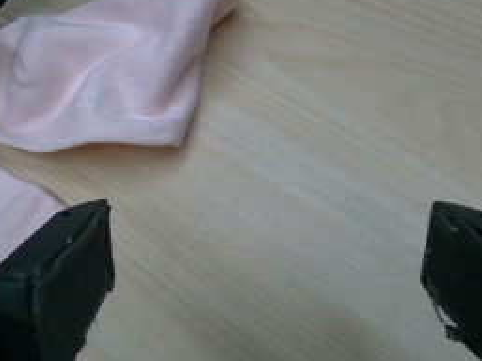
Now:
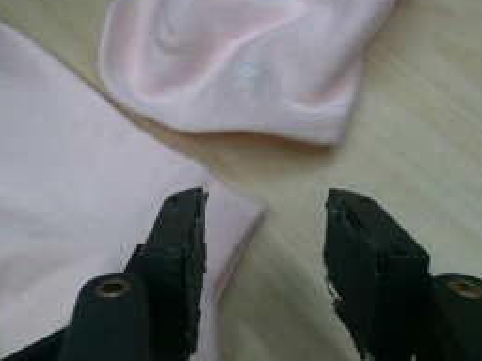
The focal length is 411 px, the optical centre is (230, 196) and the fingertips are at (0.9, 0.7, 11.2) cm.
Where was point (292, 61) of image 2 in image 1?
[130, 79]
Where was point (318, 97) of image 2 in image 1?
[158, 107]
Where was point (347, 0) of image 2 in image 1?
[168, 24]
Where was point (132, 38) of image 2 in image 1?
out of view
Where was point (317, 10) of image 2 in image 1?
[150, 36]
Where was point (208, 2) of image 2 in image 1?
[55, 41]
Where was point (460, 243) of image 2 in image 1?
[291, 211]
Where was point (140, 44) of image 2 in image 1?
[3, 83]
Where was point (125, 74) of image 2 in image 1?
out of view
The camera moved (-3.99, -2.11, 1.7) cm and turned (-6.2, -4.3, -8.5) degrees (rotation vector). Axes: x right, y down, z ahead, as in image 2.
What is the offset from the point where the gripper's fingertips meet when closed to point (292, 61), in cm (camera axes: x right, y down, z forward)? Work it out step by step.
In image 1: (130, 79)
Lens distortion: small
Corrected for the turn = (130, 79) rotated by (6.2, 4.3, 8.5) degrees = (181, 20)
Parallax in x = 181 - 292 = -111 px
Pixels from centre = 181 - 230 = -49 px
Depth = (focal length * move right - pixels from centre * move ahead) / parallax = (411 * (-3.99) - (-49) * 1.7) / (-111) = (-1639.89 - (-83.3)) / (-111) = -1556.59 / (-111) = 14.0 cm
Right of the camera = (x - centre x) * depth / focal length = (292 - 230) * 14.0 / 411 = 2.1 cm
Down from the camera = (y - centre y) * depth / focal length = (61 - 196) * 14.0 / 411 = -4.6 cm
From the fingertips = (right, down, depth) - fingertips = (2.1, -4.6, 14.0) - (0.9, 0.7, 11.2) = (1.2, -5.3, 2.8) cm
Between the fingers? no
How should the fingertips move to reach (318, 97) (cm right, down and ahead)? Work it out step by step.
In image 1: (158, 107)
Lens distortion: small
Corrected for the turn = (158, 107) rotated by (6.2, 4.3, 8.5) degrees = (205, 53)
Parallax in x = 205 - 318 = -113 px
Pixels from centre = 205 - 230 = -25 px
Depth = (focal length * move right - pixels from centre * move ahead) / parallax = (411 * (-3.99) - (-25) * 1.7) / (-113) = (-1639.89 - (-42.5)) / (-113) = -1597.39 / (-113) = 14.1 cm
Right of the camera = (x - centre x) * depth / focal length = (318 - 230) * 14.1 / 411 = 3.0 cm
Down from the camera = (y - centre y) * depth / focal length = (97 - 196) * 14.1 / 411 = -3.4 cm
From the fingertips = (right, down, depth) - fingertips = (3.0, -3.4, 14.1) - (0.9, 0.7, 11.2) = (2.1, -4.1, 2.9) cm
Between the fingers? no
